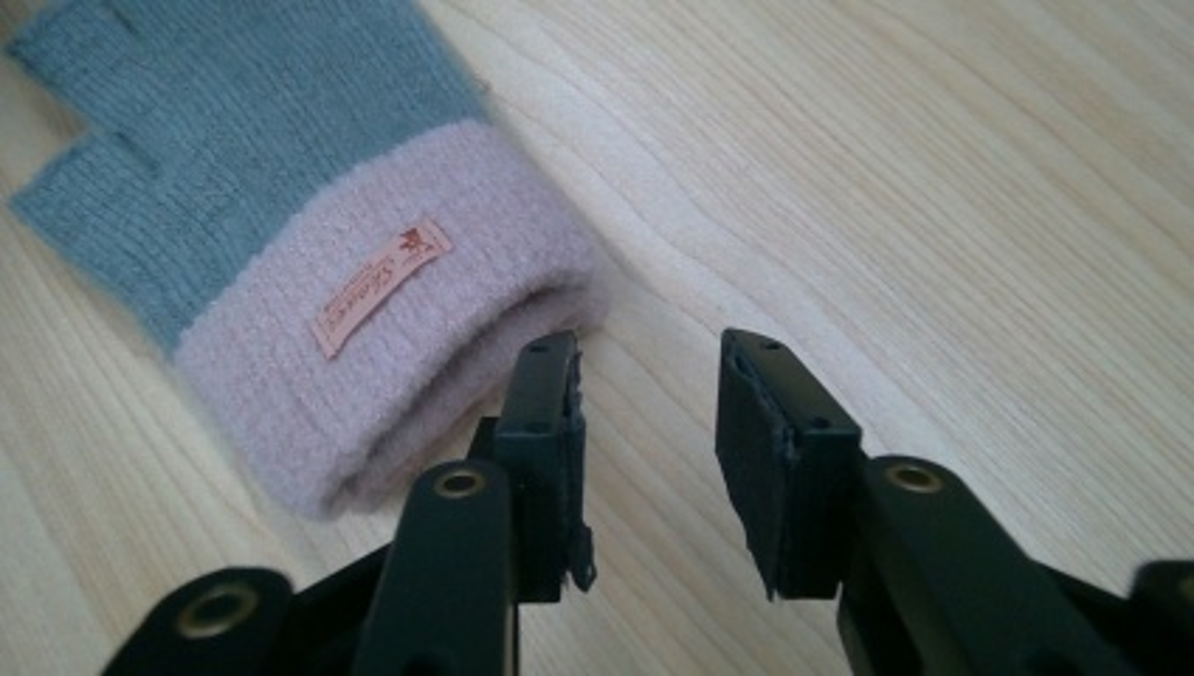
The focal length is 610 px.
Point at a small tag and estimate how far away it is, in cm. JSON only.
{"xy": [420, 246], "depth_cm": 11.6}
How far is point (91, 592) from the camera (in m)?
0.135
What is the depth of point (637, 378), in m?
0.149
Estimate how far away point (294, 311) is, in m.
0.118
